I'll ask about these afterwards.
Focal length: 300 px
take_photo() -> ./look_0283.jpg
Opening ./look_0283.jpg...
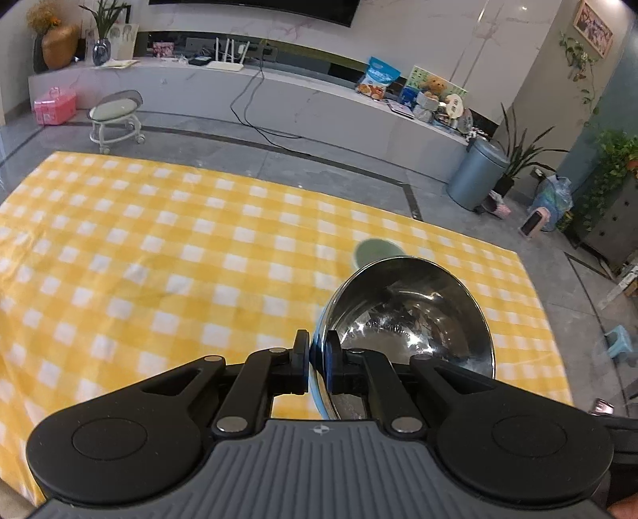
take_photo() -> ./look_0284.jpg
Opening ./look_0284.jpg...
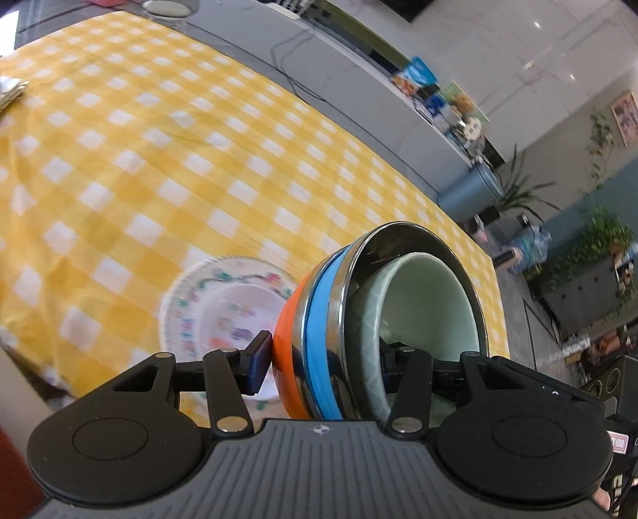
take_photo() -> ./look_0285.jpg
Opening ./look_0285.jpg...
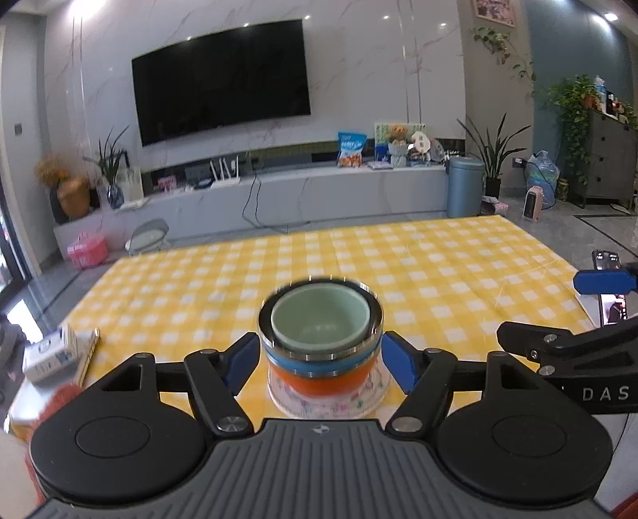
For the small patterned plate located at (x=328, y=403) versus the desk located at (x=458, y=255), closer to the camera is the small patterned plate.
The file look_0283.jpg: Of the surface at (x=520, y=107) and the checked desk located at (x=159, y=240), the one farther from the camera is the surface at (x=520, y=107).
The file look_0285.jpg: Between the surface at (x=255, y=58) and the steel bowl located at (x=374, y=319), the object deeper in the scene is the surface at (x=255, y=58).
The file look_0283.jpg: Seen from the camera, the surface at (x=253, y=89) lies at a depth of 4 feet.
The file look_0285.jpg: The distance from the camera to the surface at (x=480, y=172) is 5 feet.
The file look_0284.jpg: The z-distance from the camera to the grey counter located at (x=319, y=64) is 4 feet.
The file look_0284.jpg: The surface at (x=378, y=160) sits 2 feet from the camera.
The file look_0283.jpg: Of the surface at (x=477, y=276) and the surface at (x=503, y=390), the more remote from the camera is the surface at (x=477, y=276).
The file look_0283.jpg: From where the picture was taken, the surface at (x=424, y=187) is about 5 feet away.
